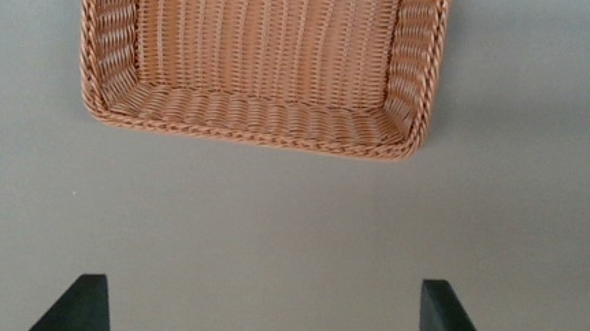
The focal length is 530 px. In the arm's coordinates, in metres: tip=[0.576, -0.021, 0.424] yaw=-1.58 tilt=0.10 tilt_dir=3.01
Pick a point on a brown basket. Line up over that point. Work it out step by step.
Brown basket: pixel (271, 14)
Spot straight below the gripper: (293, 91)
Offset right in the picture: about -0.022 m
Offset up in the picture: about 0.083 m
Picture right, in the arm's axes = (cos(yaw), sin(yaw)) = (cos(-1.58), sin(-1.58)) = (-0.009, -1.000)
Picture up, in the arm's axes = (-sin(yaw), cos(yaw)) = (1.000, -0.009)
Move = offset right * picture right + offset up * picture up = -0.022 * (-0.009, -1.000) + 0.083 * (1.000, -0.009) = (0.083, 0.021) m
Goal = tip + move = (0.576, -0.021) + (0.083, 0.021) = (0.659, 0.000) m
Distance to move = sqrt(0.083^2 + 0.021^2) = 0.086 m
Lined up before the move (within 0.02 m)? 0.086 >= 0.02, so no
